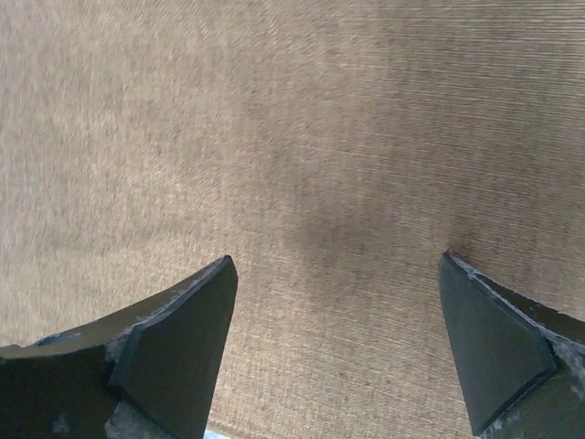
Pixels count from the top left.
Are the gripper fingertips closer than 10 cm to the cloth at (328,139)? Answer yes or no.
yes
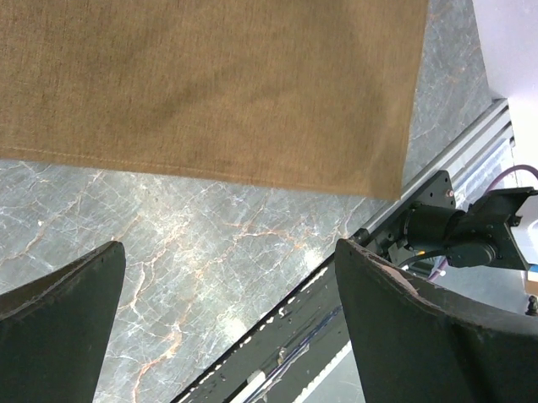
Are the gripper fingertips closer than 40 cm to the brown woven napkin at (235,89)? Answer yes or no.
yes
